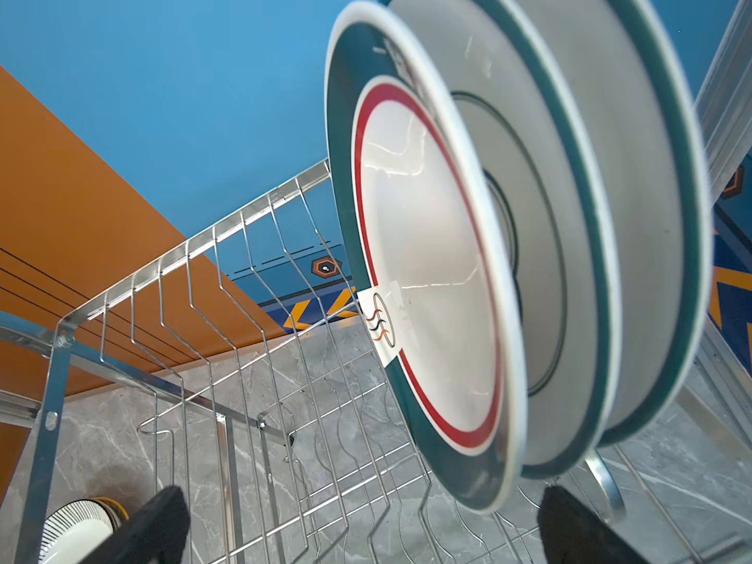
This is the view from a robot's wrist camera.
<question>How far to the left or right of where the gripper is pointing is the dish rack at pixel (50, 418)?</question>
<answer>20.2 centimeters to the left.</answer>
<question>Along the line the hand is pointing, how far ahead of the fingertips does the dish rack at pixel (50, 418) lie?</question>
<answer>About 10.4 centimeters.</answer>
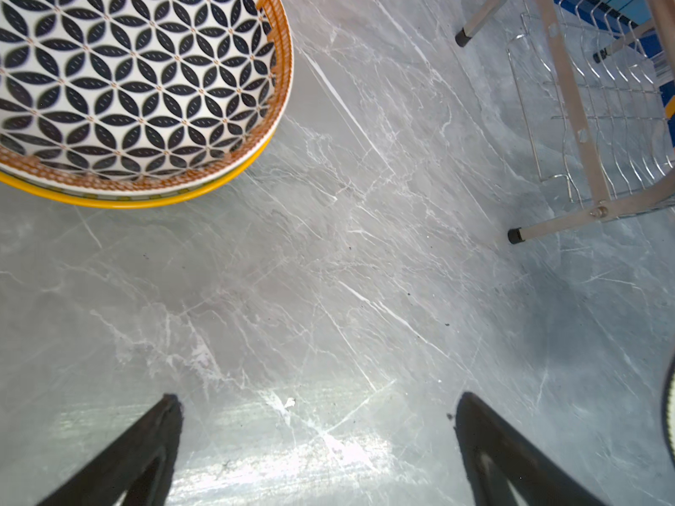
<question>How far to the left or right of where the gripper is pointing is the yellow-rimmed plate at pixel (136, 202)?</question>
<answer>10.3 centimeters to the left.</answer>
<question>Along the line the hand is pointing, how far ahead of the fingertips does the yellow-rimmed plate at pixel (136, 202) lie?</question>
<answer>About 8.9 centimeters.</answer>
